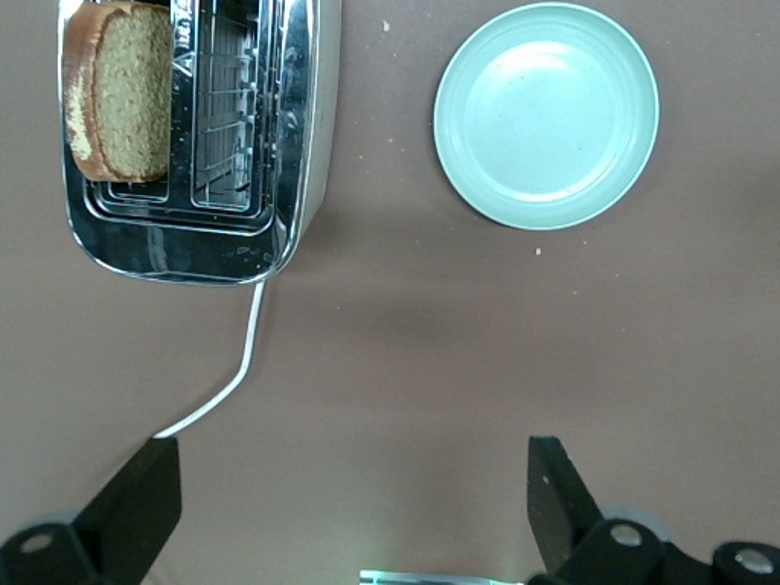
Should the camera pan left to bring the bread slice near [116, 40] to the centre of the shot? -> yes
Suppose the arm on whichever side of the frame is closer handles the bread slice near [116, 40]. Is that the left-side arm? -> yes
